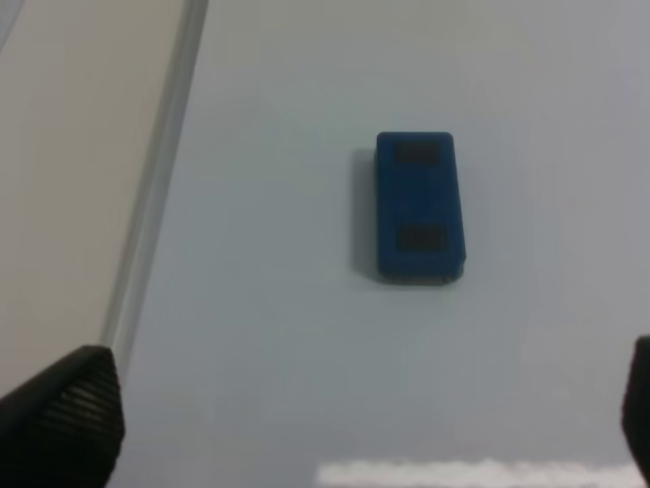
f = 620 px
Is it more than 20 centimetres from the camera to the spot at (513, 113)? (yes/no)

yes

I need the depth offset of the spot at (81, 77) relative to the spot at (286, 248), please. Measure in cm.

about 8.6 centimetres

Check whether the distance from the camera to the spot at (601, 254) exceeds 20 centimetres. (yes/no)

yes

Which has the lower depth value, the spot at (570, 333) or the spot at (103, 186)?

the spot at (570, 333)

